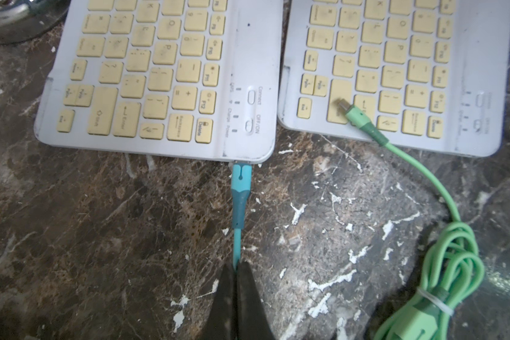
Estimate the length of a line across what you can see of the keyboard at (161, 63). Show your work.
Physical size ≈ 14.7 cm
Edge pixels: (56, 56), (279, 71)
Size in pixels = √((279 − 56)² + (71 − 56)²) = 224 px
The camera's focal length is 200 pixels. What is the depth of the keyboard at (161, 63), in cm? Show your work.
Depth = focal length × physical size ÷ size in pixels = 200 × 14.7 ÷ 224 = 13.1 cm
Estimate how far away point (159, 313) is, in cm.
14.7
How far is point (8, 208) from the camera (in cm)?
16.0
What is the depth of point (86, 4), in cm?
14.0
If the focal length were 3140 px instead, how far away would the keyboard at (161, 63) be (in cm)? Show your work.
Depth = focal length × physical size ÷ size in pixels = 3140 × 14.7 ÷ 224 = 206.1 cm
